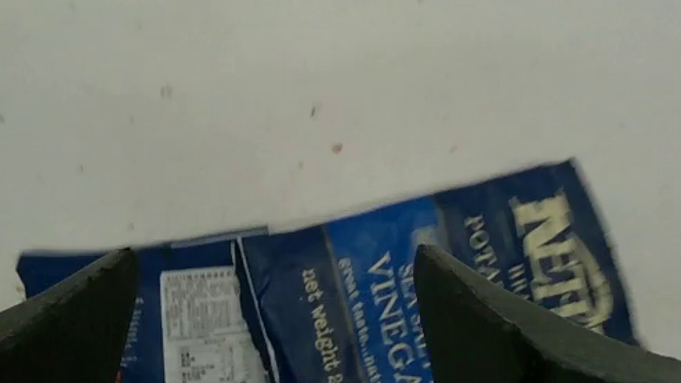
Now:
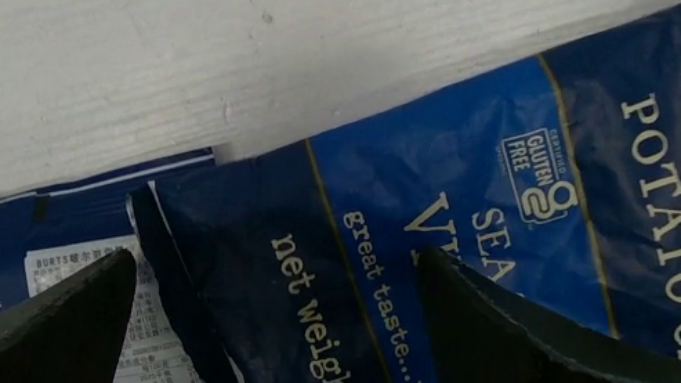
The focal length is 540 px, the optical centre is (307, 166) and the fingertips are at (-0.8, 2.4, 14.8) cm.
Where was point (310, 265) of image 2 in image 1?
[321, 286]
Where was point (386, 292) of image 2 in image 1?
[360, 305]
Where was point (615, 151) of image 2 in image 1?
[463, 240]
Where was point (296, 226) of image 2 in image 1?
[315, 265]
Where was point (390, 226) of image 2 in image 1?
[361, 268]
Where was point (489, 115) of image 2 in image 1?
[408, 218]
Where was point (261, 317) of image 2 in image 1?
[291, 314]
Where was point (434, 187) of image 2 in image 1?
[383, 250]
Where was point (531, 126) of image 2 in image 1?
[427, 224]
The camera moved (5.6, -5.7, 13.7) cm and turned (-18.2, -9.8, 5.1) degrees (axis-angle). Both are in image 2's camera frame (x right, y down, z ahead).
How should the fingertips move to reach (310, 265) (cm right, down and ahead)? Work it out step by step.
In image 1: (321, 286)
Lens distortion: small
Without the rotation = (321, 286) rotated by (18.2, 9.8, -5.1) degrees = (417, 107)
Parallax in y = 107 - 265 = -158 px
Pixels from centre = 107 - 166 = -59 px
Depth = (focal length * move down - pixels from centre * move ahead) / parallax = (540 * (-5.7) - (-59) * 13.7) / (-158) = (-3078 - (-808.3)) / (-158) = -2269.7 / (-158) = 14.4 cm
Right of the camera = (x - centre x) * depth / focal length = (310 - 307) * 14.4 / 540 = 0.1 cm
Down from the camera = (y - centre y) * depth / focal length = (265 - 166) * 14.4 / 540 = 2.6 cm
Offset = (right, down, depth) - fingertips = (0.1, 2.6, 14.4) - (-0.8, 2.4, 14.8) = (0.9, 0.2, -0.4) cm
Between the fingers? yes
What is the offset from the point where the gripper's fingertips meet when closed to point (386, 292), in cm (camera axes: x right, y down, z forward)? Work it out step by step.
In image 1: (360, 305)
Lens distortion: small
Without the rotation = (360, 305) rotated by (18.2, 9.8, -5.1) degrees = (458, 122)
Parallax in y = 122 - 292 = -170 px
Pixels from centre = 122 - 166 = -44 px
Depth = (focal length * move down - pixels from centre * move ahead) / parallax = (540 * (-5.7) - (-44) * 13.7) / (-170) = (-3078 - (-602.8)) / (-170) = -2475.2 / (-170) = 14.6 cm
Right of the camera = (x - centre x) * depth / focal length = (386 - 307) * 14.6 / 540 = 2.1 cm
Down from the camera = (y - centre y) * depth / focal length = (292 - 166) * 14.6 / 540 = 3.4 cm
Offset = (right, down, depth) - fingertips = (2.1, 3.4, 14.6) - (-0.8, 2.4, 14.8) = (2.9, 1.0, -0.2) cm
Between the fingers? maybe
